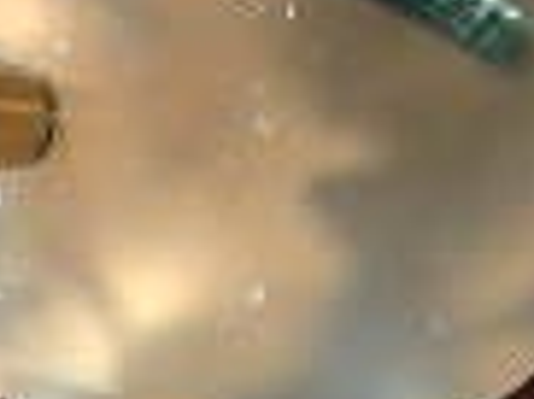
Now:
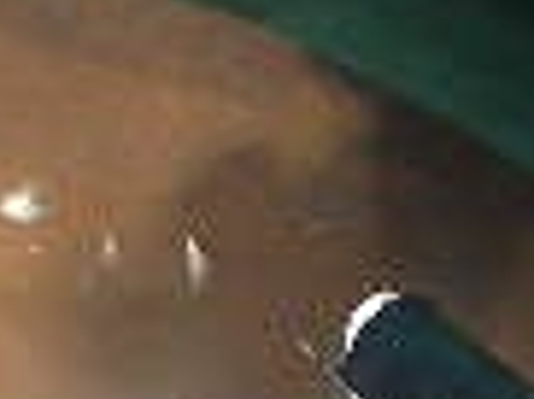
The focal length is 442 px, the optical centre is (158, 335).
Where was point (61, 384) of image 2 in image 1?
[212, 69]
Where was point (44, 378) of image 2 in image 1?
[204, 67]
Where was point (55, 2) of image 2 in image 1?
out of view
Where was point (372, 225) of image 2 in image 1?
[341, 7]
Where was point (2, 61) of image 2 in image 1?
out of view
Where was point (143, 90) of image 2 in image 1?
out of view
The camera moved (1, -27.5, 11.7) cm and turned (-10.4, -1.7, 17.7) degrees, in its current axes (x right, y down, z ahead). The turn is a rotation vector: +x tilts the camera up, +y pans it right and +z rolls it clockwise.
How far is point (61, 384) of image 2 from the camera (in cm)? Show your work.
In image 1: (212, 69)
Lens distortion: too large to triangulate
Depth ≈ 14.7 cm
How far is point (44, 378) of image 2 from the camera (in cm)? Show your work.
In image 1: (204, 67)
Lens distortion: too large to triangulate
Depth ≈ 14.8 cm
